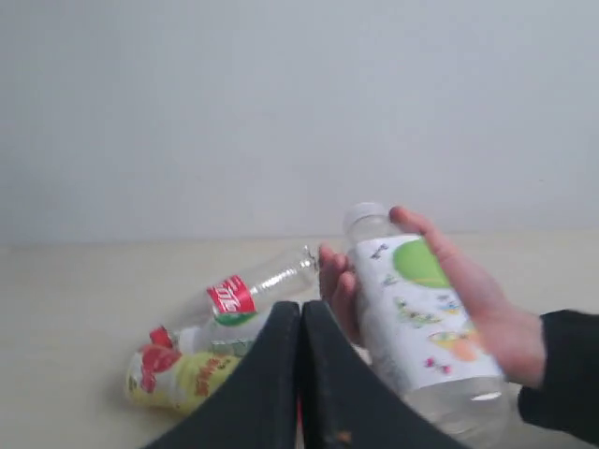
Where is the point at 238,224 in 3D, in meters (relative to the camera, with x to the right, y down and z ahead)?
(-0.106, 0.031, 0.812)

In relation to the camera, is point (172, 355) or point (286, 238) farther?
point (286, 238)

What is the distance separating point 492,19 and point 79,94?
0.629 metres

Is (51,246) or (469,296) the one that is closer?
(469,296)

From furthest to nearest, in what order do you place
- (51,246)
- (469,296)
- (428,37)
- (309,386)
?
1. (51,246)
2. (428,37)
3. (469,296)
4. (309,386)

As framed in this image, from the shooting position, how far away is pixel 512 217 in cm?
66.8

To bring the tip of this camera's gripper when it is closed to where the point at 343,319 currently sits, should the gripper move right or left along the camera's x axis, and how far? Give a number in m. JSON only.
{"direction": "right", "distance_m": 0.028}

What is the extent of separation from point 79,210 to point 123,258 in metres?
0.142

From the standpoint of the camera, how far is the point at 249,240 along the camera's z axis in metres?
0.814

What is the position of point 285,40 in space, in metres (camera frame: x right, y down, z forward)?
(-0.017, -0.225, 0.627)

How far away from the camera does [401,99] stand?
2.051 ft

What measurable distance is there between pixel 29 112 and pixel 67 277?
297 mm

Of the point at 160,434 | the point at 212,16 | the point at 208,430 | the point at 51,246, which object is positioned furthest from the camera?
the point at 51,246

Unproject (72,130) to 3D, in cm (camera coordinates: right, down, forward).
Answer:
(-39.2, -13.2, 80.8)

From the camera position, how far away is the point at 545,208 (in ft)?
2.127

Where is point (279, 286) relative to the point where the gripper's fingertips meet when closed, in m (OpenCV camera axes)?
(-0.027, 0.075, 0.506)

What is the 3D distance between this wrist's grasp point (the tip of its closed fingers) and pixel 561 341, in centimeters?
22.3

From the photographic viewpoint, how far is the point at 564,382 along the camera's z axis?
268mm

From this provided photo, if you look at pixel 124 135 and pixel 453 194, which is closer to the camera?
pixel 453 194

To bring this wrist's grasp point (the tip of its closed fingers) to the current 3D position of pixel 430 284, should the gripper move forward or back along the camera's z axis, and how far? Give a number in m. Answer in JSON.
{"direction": "forward", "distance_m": 0.142}

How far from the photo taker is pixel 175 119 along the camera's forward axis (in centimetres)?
74.0

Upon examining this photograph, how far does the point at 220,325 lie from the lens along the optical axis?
52.6 centimetres

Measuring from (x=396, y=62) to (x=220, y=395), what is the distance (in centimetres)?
58.8

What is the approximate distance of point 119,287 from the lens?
0.764 m

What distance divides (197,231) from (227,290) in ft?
0.917

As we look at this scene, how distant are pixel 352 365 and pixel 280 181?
2.178ft

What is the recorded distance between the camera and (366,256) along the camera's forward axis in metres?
0.291
